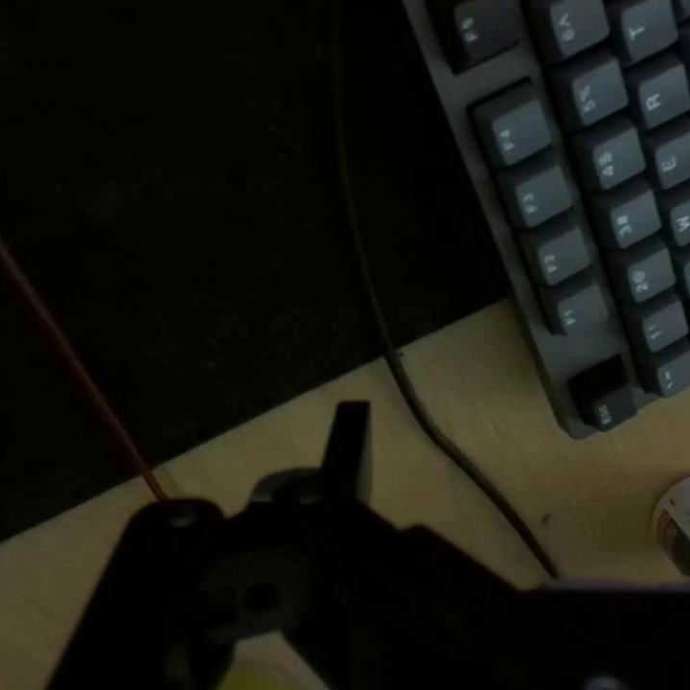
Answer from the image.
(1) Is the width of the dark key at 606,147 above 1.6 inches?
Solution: no
